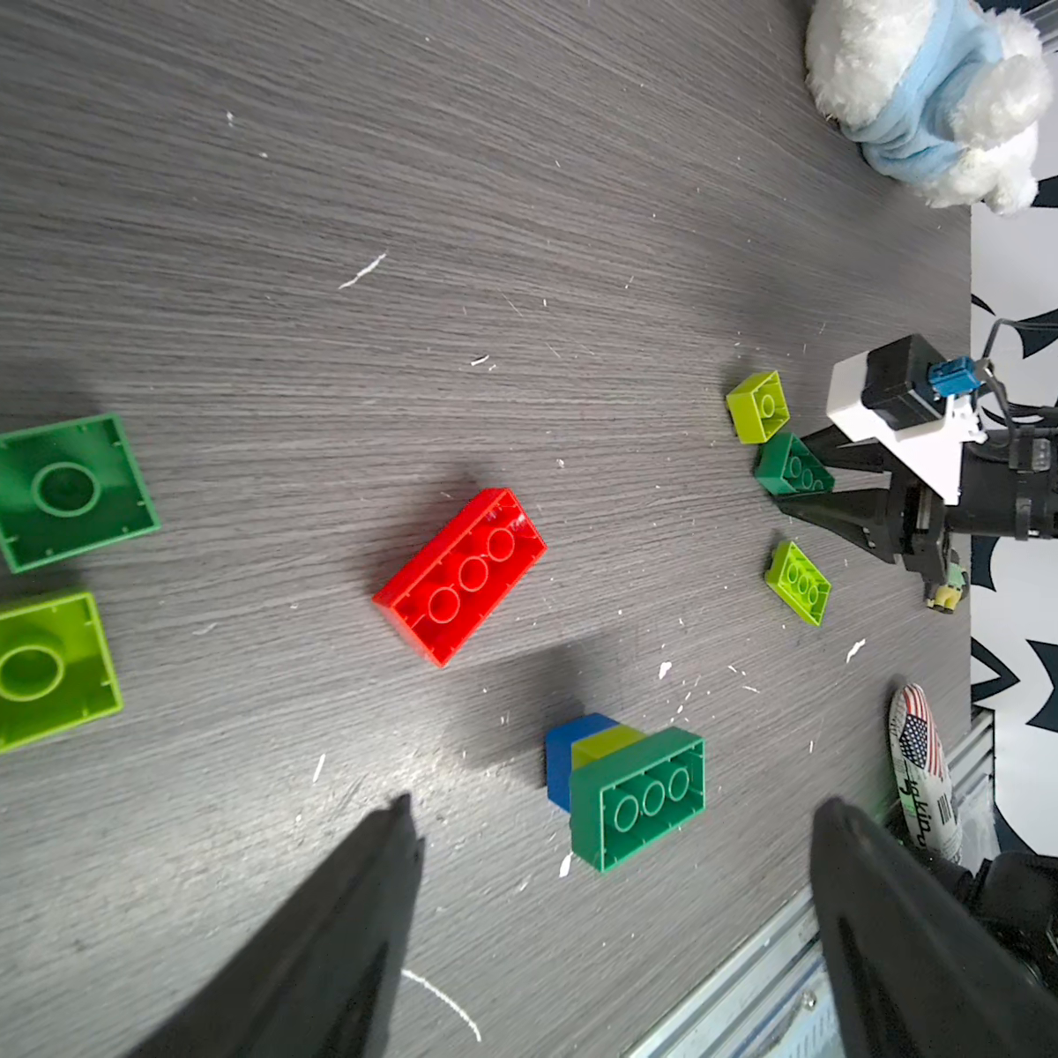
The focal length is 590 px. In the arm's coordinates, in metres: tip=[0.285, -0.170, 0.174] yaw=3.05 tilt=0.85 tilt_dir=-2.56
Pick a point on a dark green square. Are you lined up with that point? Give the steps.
Dark green square: at (57, 490)
Where the gripper would land, going straight down: (309, 666)
Offset right in the picture ≈ -0.068 m
Offset up in the picture ≈ 0.057 m
Picture right, in the arm's axes = (cos(yaw), sin(yaw)) = (cos(3.05), sin(3.05)) = (-0.996, 0.091)
Picture up, in the arm's axes = (-sin(yaw), cos(yaw)) = (-0.091, -0.996)
Move = offset right × picture right + offset up × picture up = -0.068 × (-0.996, 0.091) + 0.057 × (-0.091, -0.996) = (0.063, -0.063) m
New position = tip + move = (0.285, -0.170) + (0.063, -0.063) = (0.348, -0.233) m
Distance to move = √(0.063² + (-0.063)²) = 0.089 m
Lined up (within 0.02 m)? 0.089 ≥ 0.02, so no
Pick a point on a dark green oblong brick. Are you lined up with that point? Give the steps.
Dark green oblong brick: at (793, 465)
Where the gripper would land, going straight down: (309, 666)
Offset right in the picture ≈ 0.285 m
Offset up in the picture ≈ 0.083 m
Picture right, in the arm's axes = (cos(yaw), sin(yaw)) = (cos(3.05), sin(3.05)) = (-0.996, 0.091)
Picture up, in the arm's axes = (-sin(yaw), cos(yaw)) = (-0.091, -0.996)
Move = offset right × picture right + offset up × picture up = 0.285 × (-0.996, 0.091) + 0.083 × (-0.091, -0.996) = (-0.291, -0.057) m
New position = tip + move = (0.285, -0.170) + (-0.291, -0.057) = (-0.006, -0.227) m
Distance to move = √((-0.291)² + (-0.057)²) = 0.297 m
Lined up (within 0.02 m)? 0.297 ≥ 0.02, so no
